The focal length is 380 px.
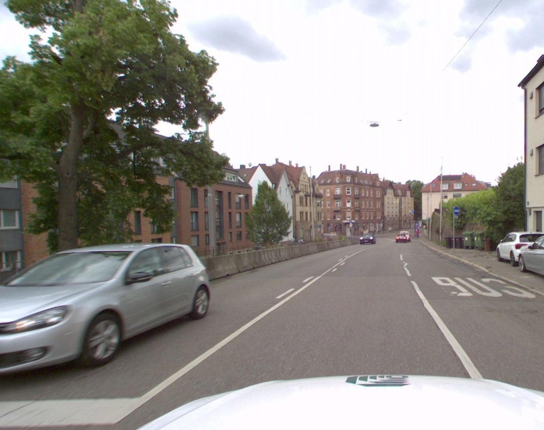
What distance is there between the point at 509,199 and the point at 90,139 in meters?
20.7

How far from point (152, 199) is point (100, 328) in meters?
12.4

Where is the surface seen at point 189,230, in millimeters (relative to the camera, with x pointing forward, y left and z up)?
(48029, 8723, -1939)

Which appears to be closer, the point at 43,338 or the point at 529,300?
the point at 43,338

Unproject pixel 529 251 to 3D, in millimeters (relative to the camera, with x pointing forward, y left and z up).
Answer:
(11381, -8780, -1219)

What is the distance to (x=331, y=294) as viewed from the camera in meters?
9.22

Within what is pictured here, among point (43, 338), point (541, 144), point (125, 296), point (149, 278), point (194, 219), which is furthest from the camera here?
point (194, 219)

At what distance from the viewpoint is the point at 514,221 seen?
2061cm

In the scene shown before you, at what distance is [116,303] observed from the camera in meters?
5.57

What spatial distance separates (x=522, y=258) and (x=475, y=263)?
3.27 metres

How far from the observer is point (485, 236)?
24239 mm

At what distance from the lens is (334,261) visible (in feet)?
66.9

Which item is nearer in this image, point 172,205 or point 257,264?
point 172,205

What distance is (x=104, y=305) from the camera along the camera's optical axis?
556 centimetres

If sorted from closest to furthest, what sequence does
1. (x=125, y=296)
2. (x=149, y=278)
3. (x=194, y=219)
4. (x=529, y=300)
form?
(x=125, y=296) → (x=149, y=278) → (x=529, y=300) → (x=194, y=219)

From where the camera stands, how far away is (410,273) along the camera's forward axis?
13.0 meters

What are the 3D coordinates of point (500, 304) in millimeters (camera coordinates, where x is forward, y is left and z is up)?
(6884, -4636, -1816)

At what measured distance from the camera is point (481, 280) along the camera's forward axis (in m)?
10.9

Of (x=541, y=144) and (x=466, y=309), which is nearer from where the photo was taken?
(x=466, y=309)

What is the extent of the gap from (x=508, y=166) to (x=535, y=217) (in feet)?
19.9

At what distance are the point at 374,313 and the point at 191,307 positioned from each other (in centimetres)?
329

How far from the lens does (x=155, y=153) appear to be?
15.7 metres

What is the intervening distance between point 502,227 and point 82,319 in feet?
73.8
